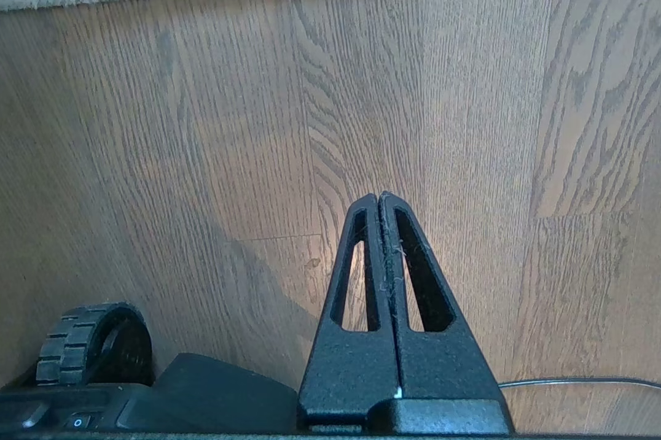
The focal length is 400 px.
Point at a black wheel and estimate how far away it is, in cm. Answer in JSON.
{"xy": [95, 350], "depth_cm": 43.6}
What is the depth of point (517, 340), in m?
0.541
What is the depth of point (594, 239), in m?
0.481
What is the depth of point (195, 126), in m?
0.436
